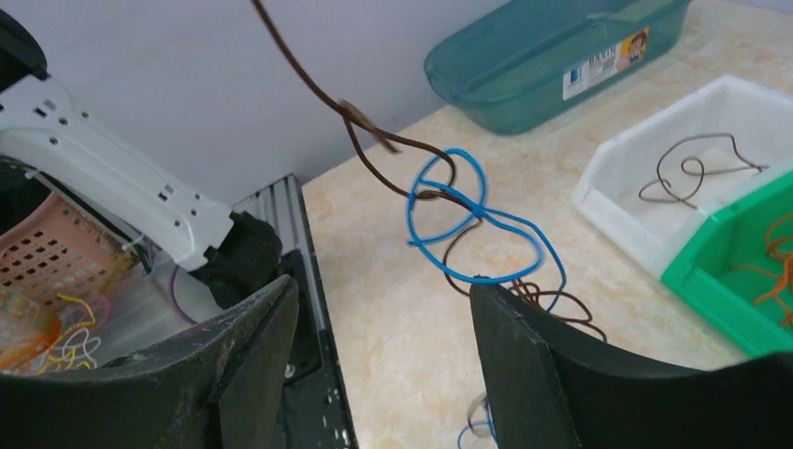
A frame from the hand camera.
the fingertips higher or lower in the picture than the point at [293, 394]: higher
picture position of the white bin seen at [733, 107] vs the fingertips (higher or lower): higher
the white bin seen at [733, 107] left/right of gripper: right
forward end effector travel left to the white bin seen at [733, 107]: 25.1 cm
